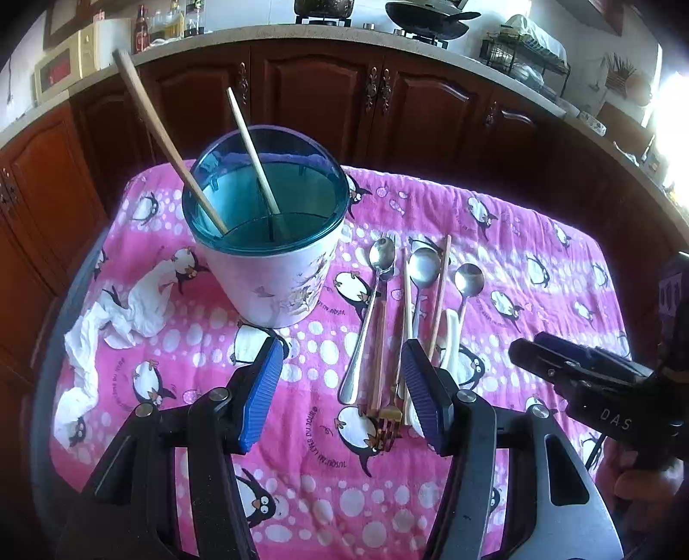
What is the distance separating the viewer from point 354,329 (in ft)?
0.808

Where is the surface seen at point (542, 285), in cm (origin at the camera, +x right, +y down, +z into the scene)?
(30.4, 0.6, 31.6)

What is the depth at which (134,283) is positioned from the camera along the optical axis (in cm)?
23.1

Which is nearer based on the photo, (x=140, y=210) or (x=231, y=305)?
(x=231, y=305)

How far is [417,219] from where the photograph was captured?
0.329m

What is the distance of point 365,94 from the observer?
26.67 inches

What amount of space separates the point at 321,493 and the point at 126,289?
0.278 m

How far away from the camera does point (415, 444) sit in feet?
0.595

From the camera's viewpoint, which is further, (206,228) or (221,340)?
(221,340)

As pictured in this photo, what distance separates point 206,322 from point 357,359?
14.6 centimetres

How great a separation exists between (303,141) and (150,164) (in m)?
0.955

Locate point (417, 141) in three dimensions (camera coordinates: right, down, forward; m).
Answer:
(0.269, -0.495, 0.816)

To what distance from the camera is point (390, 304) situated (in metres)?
0.268

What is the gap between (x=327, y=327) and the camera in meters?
0.245

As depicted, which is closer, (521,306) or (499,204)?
(521,306)

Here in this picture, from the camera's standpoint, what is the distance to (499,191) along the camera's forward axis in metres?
0.979

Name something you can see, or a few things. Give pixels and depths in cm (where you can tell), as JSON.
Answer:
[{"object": "floral cup", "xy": [269, 241]}, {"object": "pink penguin cloth", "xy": [517, 241], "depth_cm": 33.3}, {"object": "crumpled tissue", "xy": [116, 319], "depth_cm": 18.7}]

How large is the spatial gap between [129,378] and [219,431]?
0.198 m
